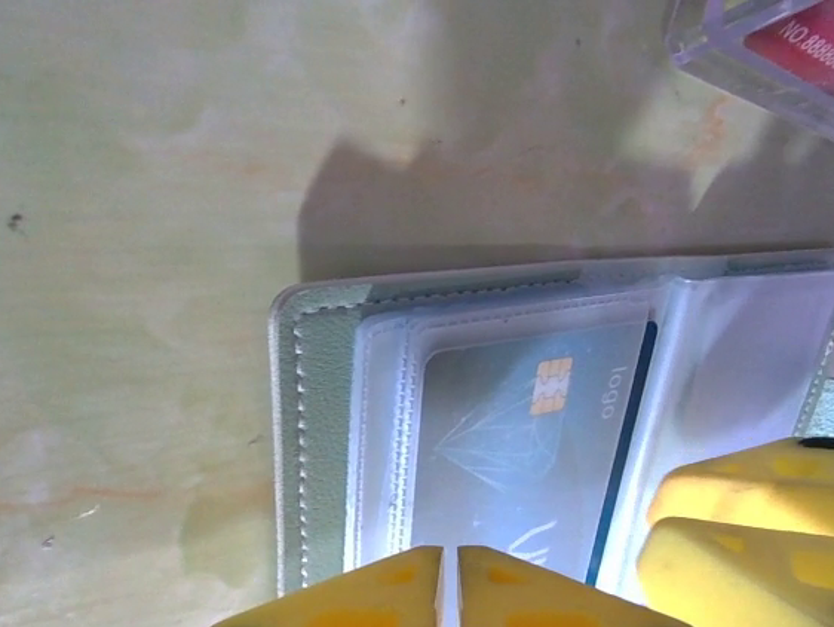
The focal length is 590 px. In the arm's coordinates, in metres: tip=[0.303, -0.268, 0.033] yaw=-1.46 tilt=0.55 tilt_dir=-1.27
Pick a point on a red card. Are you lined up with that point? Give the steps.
Red card: at (822, 45)
Spot straight below the gripper: (406, 487)
Offset right in the image ≈ 0.079 m
Offset up in the image ≈ 0.075 m
Image right, in the arm's axes = (cos(yaw), sin(yaw)) = (cos(-1.46), sin(-1.46)) = (0.111, -0.994)
Image up, in the arm's axes = (-sin(yaw), cos(yaw)) = (0.994, 0.111)
Move = offset right * image right + offset up * image up = 0.079 * (0.111, -0.994) + 0.075 * (0.994, 0.111) = (0.083, -0.070) m
New position = tip + move = (0.303, -0.268) + (0.083, -0.070) = (0.386, -0.338) m
Length of the move = sqrt(0.083^2 + (-0.070)^2) = 0.109 m
Lined up (within 0.02 m)? 0.109 >= 0.02, so no
